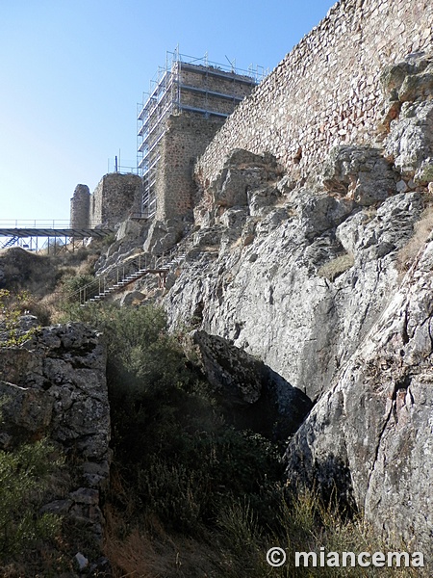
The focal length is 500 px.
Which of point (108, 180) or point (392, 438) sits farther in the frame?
point (108, 180)

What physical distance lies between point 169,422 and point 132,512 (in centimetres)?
156

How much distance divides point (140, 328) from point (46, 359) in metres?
2.92

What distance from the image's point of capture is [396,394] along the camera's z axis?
456 cm

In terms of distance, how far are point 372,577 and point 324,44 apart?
12025 millimetres

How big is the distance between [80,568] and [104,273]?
593 inches

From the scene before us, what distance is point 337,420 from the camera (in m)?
5.21

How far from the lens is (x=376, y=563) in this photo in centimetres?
363

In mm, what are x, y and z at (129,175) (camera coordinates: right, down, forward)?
(-4839, -6283, 27594)

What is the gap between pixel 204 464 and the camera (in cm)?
573

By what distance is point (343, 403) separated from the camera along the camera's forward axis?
518 centimetres

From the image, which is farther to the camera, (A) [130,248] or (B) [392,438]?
(A) [130,248]

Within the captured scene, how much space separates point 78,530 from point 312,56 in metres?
12.3

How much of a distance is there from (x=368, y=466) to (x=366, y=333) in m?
1.98

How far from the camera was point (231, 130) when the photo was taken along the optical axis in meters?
17.4

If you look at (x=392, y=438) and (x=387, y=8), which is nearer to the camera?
(x=392, y=438)

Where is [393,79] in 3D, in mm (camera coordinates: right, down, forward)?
(3170, -3757, 8914)

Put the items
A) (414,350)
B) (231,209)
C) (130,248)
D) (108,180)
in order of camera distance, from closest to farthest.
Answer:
(414,350), (231,209), (130,248), (108,180)

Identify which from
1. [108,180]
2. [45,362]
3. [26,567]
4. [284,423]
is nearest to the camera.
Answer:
[26,567]

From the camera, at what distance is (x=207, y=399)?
725 centimetres

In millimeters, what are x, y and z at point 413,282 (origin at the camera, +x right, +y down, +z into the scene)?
(2043, -65, 5156)

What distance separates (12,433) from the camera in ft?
15.8

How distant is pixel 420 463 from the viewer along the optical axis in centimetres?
405
